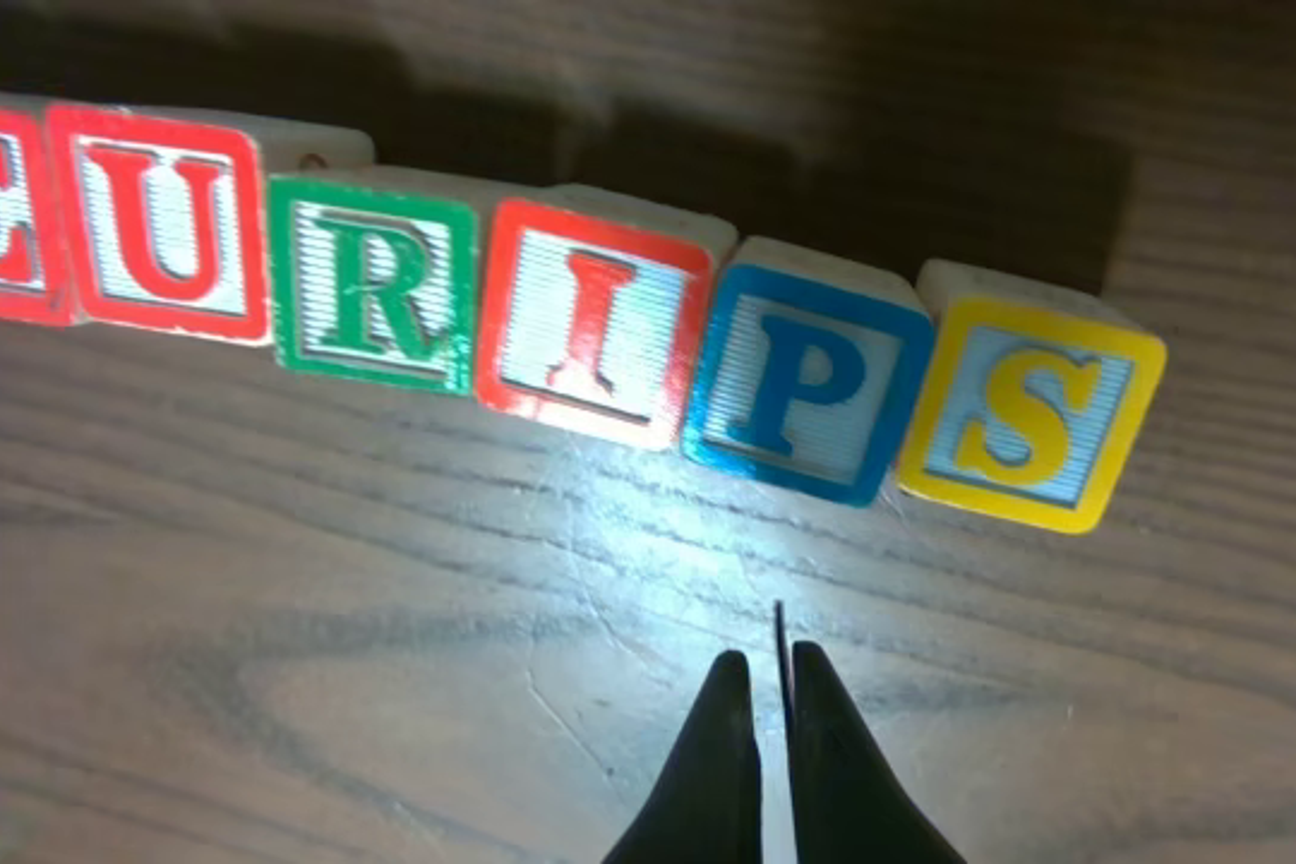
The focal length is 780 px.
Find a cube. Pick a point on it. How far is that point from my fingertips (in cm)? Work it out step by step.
Where the fingertips would meet: at (746, 715), depth ≈ 9.5 cm
Cube: at (817, 346), depth ≈ 10.5 cm
Forward = object depth - fingertip depth = 10.5 - 9.5 = 1.0 cm
Right of the fingertips ≈ 0.9 cm
Down from the fingertips ≈ -4.6 cm
Straight-line distance = √(forward² + right² + down²) = √(1.0² + 0.9² + (-4.6)²) = 4.8 cm
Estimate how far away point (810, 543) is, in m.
0.150
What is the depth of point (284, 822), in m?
0.189
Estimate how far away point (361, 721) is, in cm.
17.5
